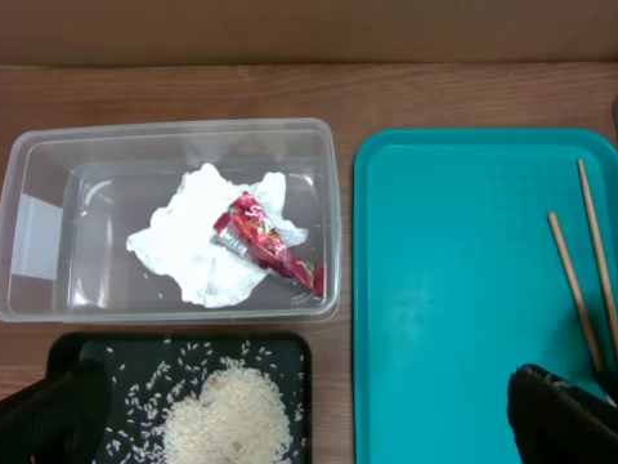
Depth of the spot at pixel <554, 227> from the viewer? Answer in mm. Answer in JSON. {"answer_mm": 466}
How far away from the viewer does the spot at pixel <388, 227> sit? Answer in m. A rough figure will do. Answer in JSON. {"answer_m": 0.48}
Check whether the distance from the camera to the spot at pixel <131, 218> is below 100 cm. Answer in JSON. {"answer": true}
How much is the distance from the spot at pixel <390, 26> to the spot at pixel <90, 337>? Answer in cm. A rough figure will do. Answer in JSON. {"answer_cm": 48}
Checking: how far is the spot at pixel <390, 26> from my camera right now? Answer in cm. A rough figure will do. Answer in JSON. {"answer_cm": 47}
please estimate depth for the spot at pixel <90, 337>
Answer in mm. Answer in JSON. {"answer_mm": 462}
